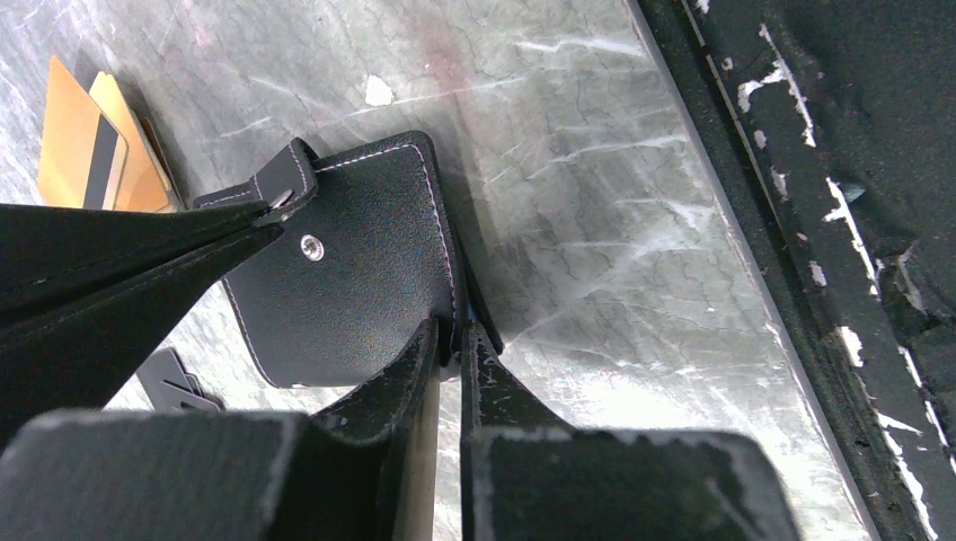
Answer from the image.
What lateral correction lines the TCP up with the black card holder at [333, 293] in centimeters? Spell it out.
left four centimetres
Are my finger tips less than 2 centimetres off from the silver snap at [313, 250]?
no
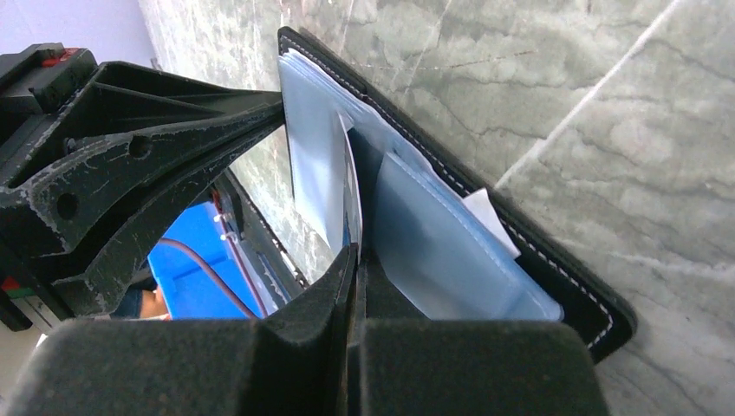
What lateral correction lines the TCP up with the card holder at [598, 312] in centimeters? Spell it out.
right six centimetres
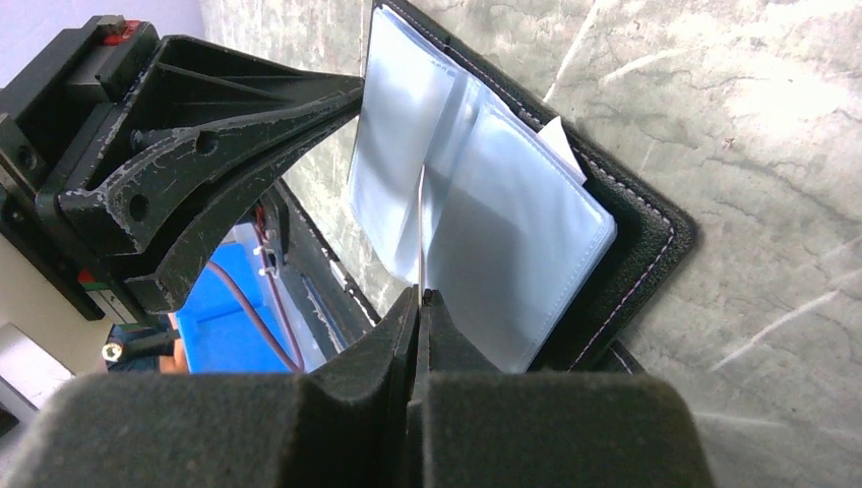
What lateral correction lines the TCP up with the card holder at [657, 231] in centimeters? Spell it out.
right six centimetres
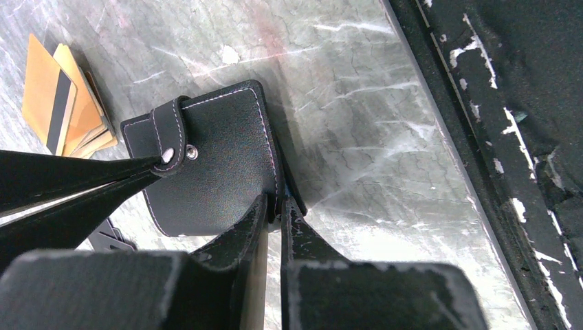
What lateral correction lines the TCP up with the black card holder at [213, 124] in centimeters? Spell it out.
left three centimetres
